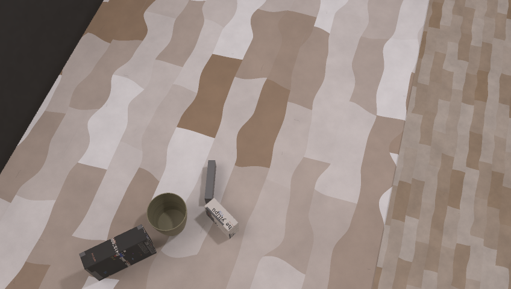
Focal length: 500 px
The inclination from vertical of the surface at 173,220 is 90 degrees.
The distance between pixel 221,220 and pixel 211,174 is 0.082 meters.
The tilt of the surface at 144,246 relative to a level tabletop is 90 degrees.
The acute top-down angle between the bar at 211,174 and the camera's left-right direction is 87 degrees.
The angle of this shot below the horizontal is 62 degrees.
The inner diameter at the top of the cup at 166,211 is 0.055 meters.
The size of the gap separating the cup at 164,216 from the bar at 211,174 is 0.032 meters.
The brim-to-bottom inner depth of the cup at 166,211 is 0.047 meters.
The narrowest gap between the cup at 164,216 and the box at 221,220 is 0.025 meters.
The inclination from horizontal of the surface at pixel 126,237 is 0 degrees.
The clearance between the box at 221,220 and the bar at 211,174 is 0.006 meters.
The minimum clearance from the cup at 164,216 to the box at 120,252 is 0.010 meters.
